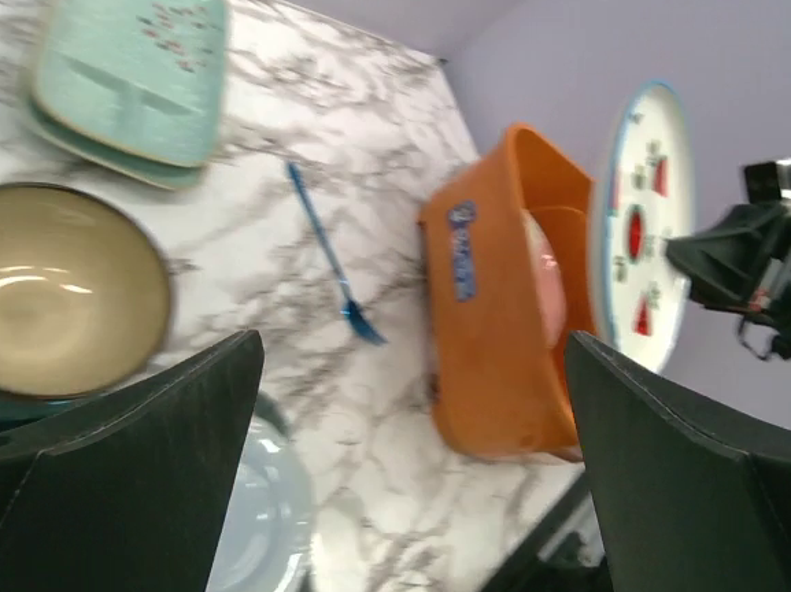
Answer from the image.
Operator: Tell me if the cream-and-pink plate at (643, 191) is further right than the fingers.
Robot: Yes
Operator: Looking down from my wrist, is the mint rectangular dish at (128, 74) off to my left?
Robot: Yes
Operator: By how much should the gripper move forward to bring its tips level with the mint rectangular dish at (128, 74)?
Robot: It's 32.1 centimetres.
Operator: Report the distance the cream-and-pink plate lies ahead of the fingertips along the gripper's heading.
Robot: The cream-and-pink plate: 21.3 centimetres.
